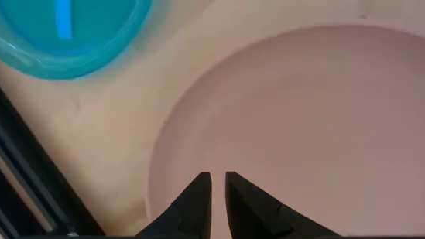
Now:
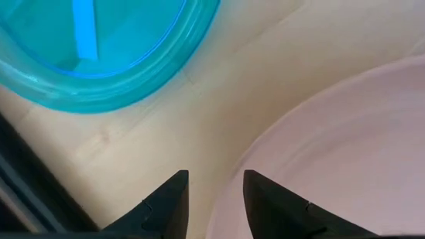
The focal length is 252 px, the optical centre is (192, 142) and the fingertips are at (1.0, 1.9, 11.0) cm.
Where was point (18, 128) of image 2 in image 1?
[11, 98]
